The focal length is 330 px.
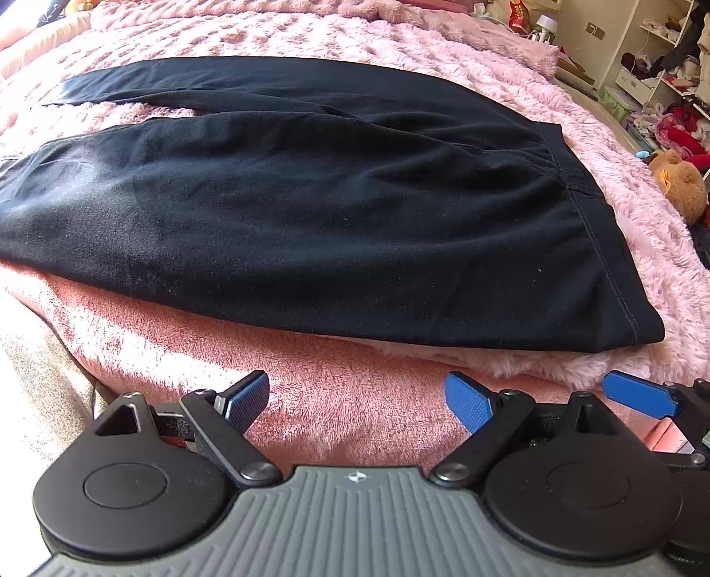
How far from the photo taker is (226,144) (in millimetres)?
259

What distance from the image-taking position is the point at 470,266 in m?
0.236

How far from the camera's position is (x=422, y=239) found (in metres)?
0.244

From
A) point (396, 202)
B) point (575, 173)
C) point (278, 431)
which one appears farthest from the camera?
point (575, 173)

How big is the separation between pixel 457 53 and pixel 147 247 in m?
0.731

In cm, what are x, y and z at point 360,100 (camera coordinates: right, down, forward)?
(0.5, -23.3, 34.5)

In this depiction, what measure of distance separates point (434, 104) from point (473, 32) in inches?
28.38

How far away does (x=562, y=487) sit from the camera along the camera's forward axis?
0.049 metres

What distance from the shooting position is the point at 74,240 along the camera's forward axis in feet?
0.621

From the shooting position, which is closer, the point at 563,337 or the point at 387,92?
the point at 563,337

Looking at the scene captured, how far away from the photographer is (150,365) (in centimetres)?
19.3

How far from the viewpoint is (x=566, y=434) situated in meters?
0.066

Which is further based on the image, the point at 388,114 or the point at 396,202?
the point at 388,114

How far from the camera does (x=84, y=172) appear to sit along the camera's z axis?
217 mm

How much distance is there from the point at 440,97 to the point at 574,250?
267mm

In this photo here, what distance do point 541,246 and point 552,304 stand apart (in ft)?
0.181

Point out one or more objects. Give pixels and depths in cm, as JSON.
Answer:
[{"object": "unfolded pants", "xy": [311, 209], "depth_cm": 23.8}, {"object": "bed", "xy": [337, 412], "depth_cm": 19.8}]

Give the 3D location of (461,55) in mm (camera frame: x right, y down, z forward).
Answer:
(231, -536, 565)
